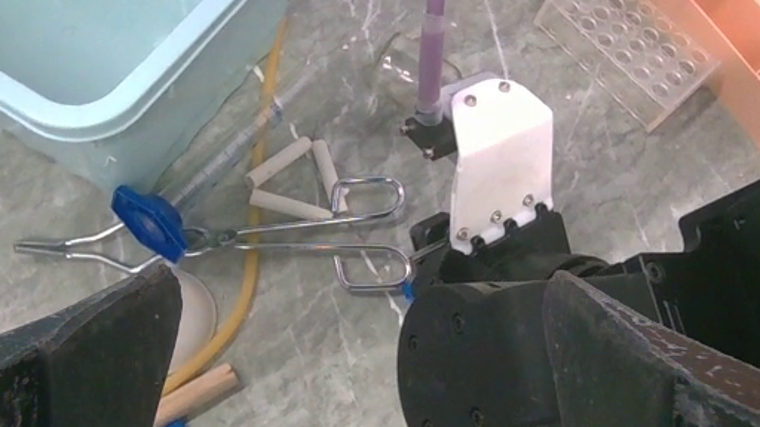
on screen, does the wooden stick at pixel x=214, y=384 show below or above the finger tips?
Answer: In the frame, the wooden stick at pixel x=214, y=384 is below the finger tips.
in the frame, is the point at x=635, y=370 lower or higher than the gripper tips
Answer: In the frame, the point at x=635, y=370 appears lower than the gripper tips.
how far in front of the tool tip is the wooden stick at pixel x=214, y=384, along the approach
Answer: It's 6.8 cm.
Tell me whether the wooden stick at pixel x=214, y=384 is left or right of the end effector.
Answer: Left!
